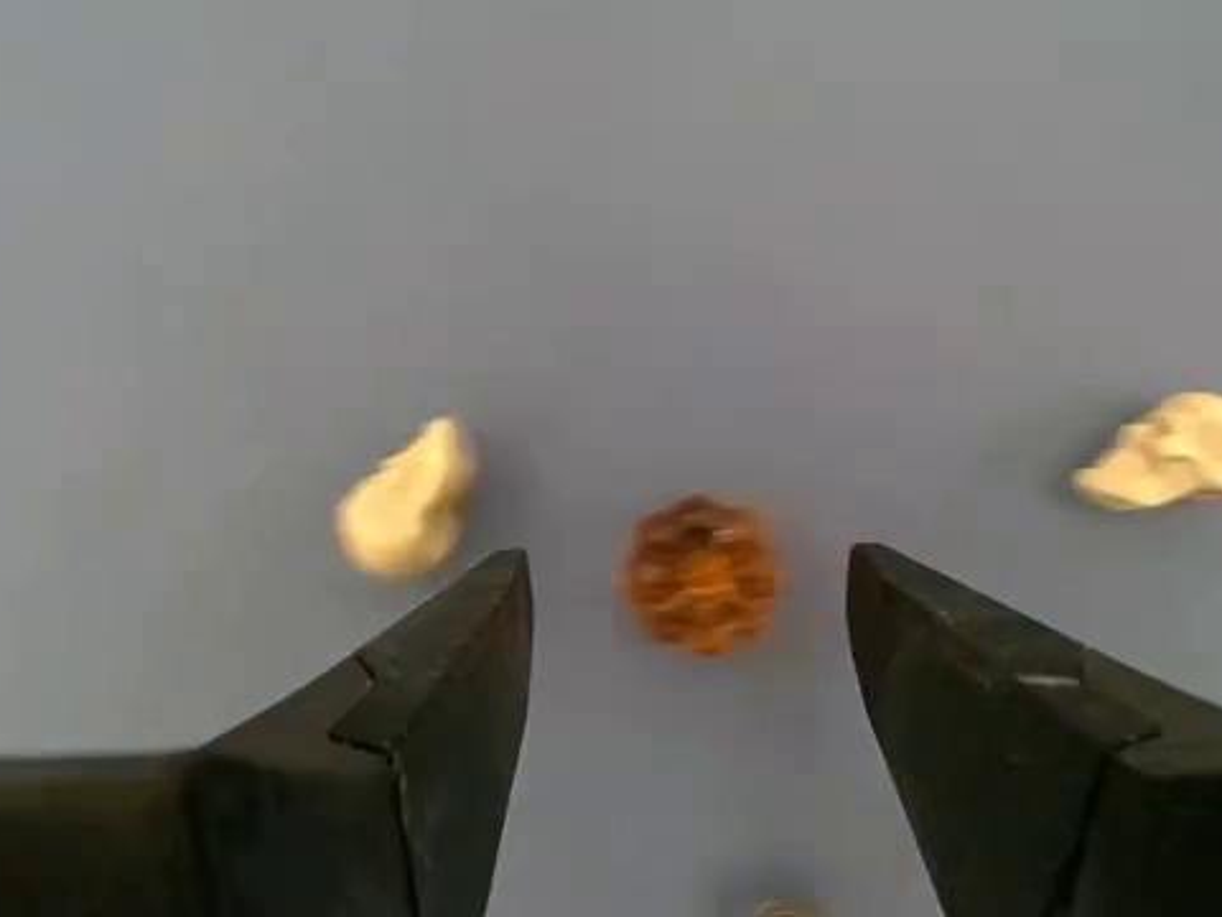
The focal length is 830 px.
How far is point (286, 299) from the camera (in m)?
0.128
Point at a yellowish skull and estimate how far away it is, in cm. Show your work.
Pixel: (1202, 449)
Edges: (1171, 397), (1183, 498)
Span in pixels = √((1183 − 1171)² + (498 − 397)²) = 102 px
Real span ≈ 1.5 cm
Distance = focal length × real span / span in pixels = 830 × 1.5 / 102 = 12.2 cm
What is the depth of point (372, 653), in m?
0.075
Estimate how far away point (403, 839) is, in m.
0.061
